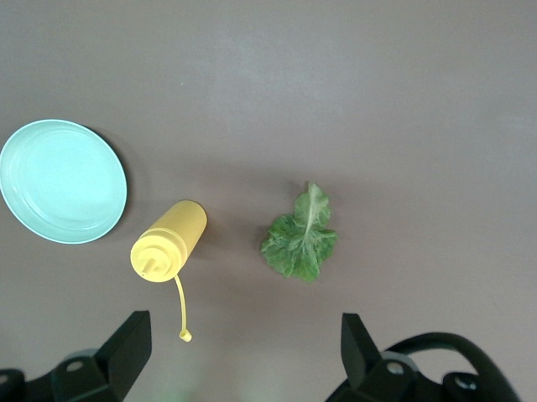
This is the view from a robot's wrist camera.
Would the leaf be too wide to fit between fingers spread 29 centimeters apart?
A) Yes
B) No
B
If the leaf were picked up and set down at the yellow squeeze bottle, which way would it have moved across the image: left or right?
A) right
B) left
B
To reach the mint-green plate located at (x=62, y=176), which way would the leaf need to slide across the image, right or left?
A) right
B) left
B
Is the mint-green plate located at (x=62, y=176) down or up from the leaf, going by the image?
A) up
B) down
A
